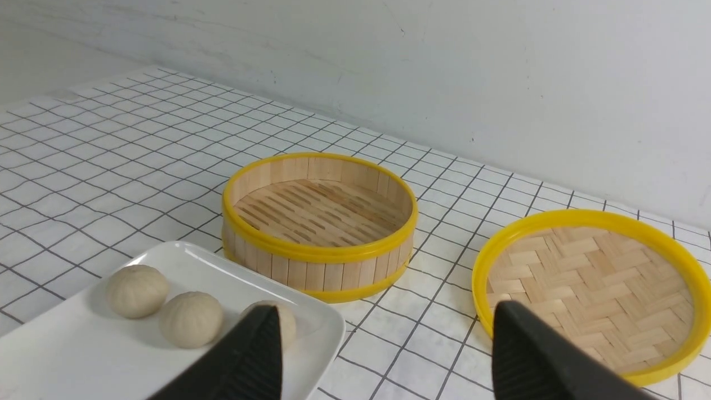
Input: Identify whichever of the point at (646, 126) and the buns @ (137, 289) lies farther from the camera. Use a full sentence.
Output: Between the point at (646, 126) and the buns @ (137, 289), the one lying at greater depth is the point at (646, 126).
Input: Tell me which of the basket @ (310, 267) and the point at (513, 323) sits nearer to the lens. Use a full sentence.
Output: Looking at the basket @ (310, 267) and the point at (513, 323), what sits nearer the lens is the point at (513, 323).
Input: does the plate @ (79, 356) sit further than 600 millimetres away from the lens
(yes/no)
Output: no
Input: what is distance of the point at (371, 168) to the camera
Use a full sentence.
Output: Looking through the camera, the point at (371, 168) is about 666 millimetres away.
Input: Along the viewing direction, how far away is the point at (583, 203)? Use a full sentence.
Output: The z-distance from the camera to the point at (583, 203) is 752 millimetres.
